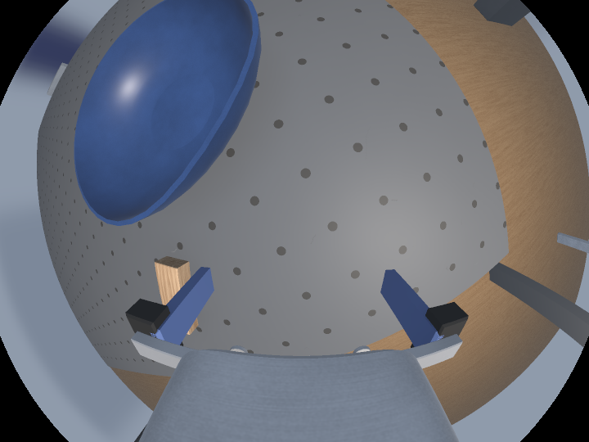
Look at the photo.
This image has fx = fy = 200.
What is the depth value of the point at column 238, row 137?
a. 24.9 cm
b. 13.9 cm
b.
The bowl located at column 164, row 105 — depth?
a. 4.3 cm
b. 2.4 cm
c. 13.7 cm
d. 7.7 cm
c.
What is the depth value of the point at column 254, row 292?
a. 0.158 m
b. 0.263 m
a.
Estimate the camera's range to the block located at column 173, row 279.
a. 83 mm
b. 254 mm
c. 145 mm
c.
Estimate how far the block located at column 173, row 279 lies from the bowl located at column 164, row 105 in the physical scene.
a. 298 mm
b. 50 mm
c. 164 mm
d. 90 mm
c.
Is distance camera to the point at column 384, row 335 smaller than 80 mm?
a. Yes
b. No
b.
